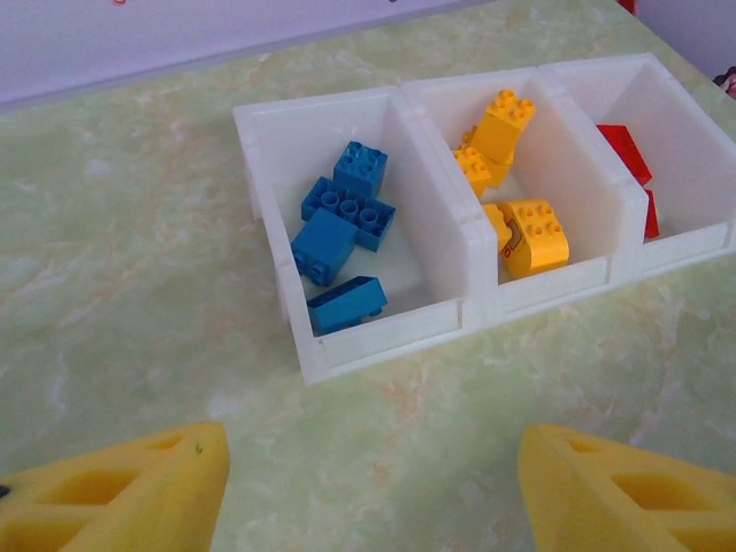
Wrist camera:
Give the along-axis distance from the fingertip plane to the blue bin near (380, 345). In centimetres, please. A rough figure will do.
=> 15 centimeters
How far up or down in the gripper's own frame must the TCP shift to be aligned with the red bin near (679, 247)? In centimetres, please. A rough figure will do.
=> 7 centimeters down
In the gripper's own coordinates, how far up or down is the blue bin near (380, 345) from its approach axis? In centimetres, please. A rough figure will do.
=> 10 centimeters down
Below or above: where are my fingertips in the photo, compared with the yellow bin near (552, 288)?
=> below
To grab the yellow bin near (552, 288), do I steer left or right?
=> right
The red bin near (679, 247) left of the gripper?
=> no
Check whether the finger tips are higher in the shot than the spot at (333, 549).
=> yes
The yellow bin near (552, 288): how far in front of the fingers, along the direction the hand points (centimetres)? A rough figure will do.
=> 20 centimeters
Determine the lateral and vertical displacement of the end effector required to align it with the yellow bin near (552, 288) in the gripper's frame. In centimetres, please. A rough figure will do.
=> 12 centimeters right / 9 centimeters down
